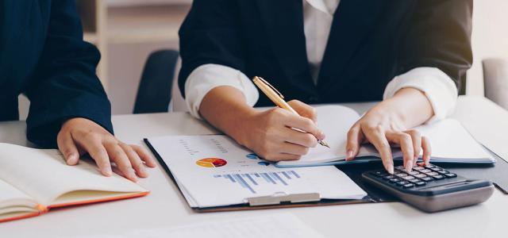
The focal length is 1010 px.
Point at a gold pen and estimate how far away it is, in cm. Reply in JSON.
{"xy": [278, 98], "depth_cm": 131.7}
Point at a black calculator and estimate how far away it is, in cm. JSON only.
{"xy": [430, 186], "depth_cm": 117.0}
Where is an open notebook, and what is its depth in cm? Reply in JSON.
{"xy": [437, 134], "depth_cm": 140.7}
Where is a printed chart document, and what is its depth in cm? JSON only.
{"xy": [241, 173], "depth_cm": 124.6}
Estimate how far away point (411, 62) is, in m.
1.602
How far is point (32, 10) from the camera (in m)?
1.475
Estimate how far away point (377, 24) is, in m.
1.665
